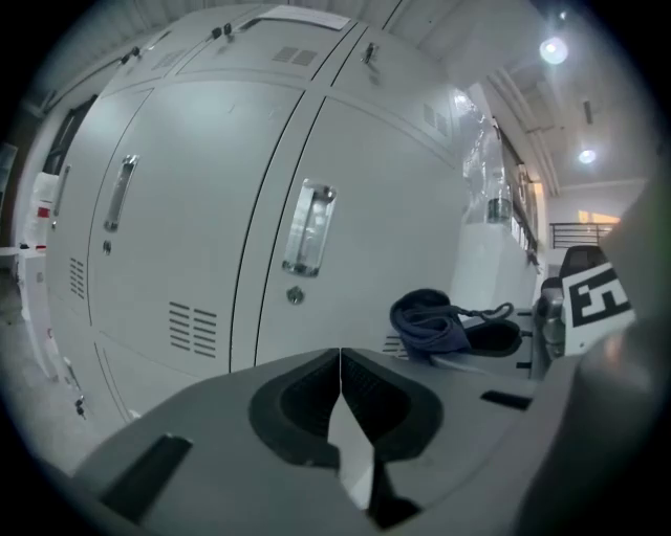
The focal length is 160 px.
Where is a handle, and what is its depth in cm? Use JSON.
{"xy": [312, 213], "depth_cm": 17.4}
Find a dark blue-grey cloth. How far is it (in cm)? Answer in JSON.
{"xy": [425, 318], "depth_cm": 14.1}
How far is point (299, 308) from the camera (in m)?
0.18
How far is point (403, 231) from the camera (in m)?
0.21
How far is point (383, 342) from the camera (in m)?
0.21
